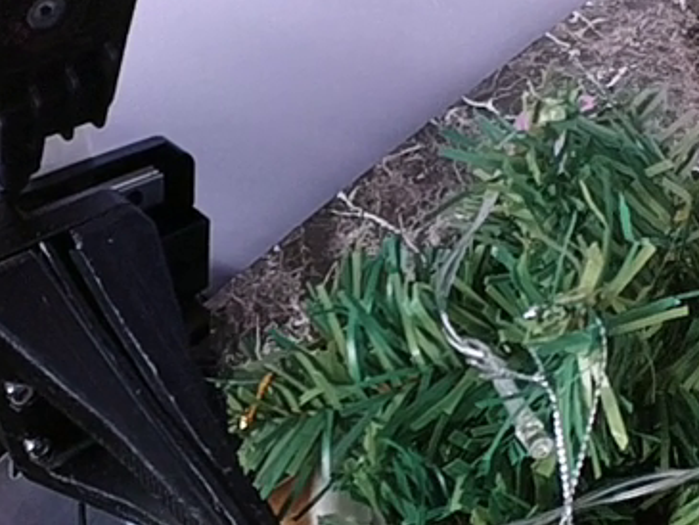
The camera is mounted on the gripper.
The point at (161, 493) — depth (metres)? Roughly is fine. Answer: Approximately 0.12 m.
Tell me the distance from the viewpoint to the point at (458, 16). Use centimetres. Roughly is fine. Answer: Approximately 66 cm.
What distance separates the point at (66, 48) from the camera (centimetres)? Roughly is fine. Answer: Approximately 10 cm.
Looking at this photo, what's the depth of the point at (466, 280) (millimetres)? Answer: Approximately 137 mm.
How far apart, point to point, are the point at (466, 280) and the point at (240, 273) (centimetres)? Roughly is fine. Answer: Approximately 55 cm.
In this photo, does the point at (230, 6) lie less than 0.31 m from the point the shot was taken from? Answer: No.
